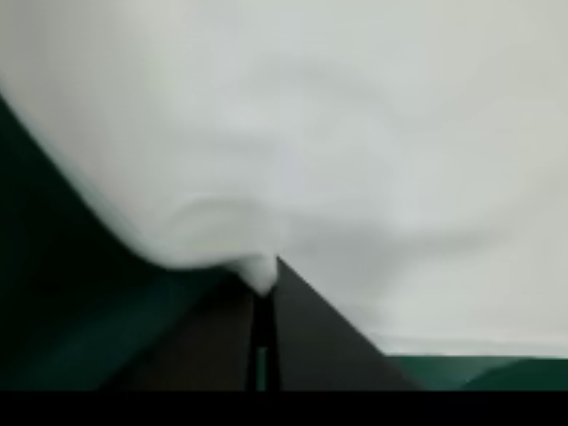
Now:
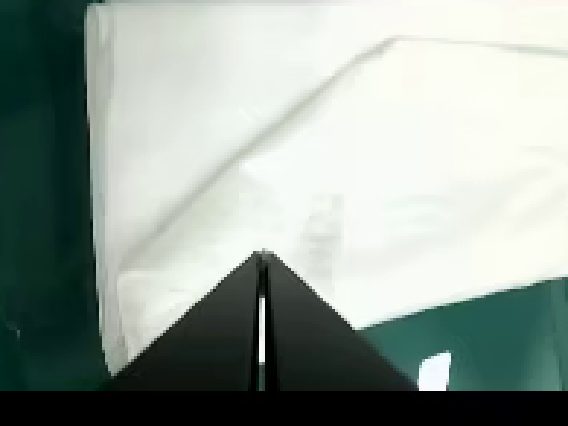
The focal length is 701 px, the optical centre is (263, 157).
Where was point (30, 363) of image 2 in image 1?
out of view
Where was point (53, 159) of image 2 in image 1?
out of view
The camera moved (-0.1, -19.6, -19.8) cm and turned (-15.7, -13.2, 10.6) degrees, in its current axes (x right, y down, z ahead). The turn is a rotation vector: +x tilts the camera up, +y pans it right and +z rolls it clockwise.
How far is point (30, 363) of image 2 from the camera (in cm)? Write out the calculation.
Match in image 1: out of view, so can't triangulate
Depth ≈ 29.0 cm
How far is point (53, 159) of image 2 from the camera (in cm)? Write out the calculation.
Match in image 1: out of view, so can't triangulate
Depth ≈ 26.6 cm
